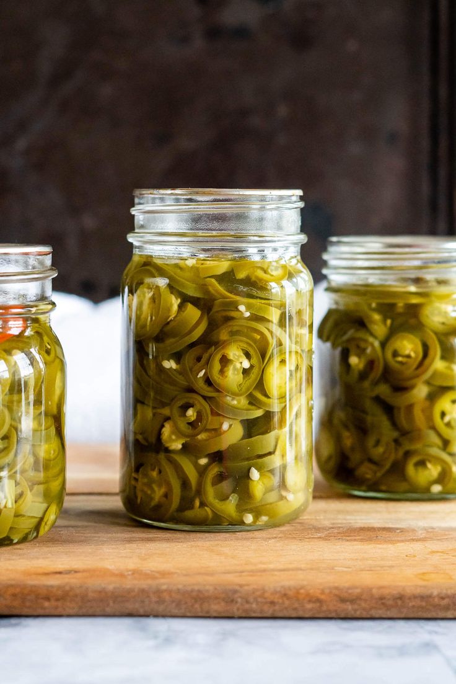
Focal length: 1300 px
the glass jar near column 216, row 361 actual length: 0.17 meters
the glass jar near column 216, row 361 span across: 0.10 meters
the glass jar near column 216, row 361 camera depth: 0.65 meters
